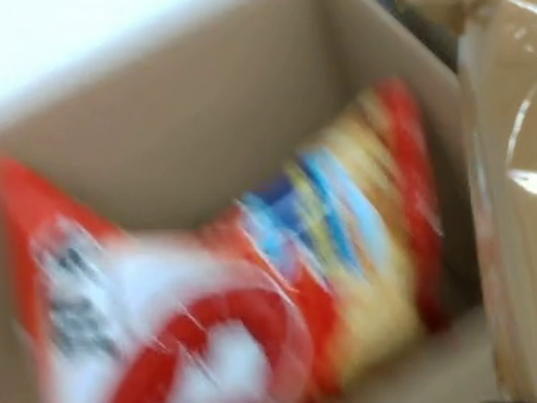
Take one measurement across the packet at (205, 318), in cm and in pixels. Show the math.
Actual size ≈ 15.9 cm
Opposite edges: (33, 353), (437, 273)
Size in the image = √((437 − 33)² + (353 − 273)²) = 412 px
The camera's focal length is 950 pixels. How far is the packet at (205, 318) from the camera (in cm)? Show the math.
Distance = focal length × actual size ÷ size in the image = 950 × 15.9 ÷ 412 = 36.7 cm
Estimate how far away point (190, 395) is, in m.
0.36
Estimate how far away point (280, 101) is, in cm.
44.6
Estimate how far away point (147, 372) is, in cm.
35.0
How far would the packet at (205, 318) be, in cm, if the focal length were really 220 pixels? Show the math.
Distance = focal length × actual size ÷ size in the image = 220 × 15.9 ÷ 412 = 8.5 cm
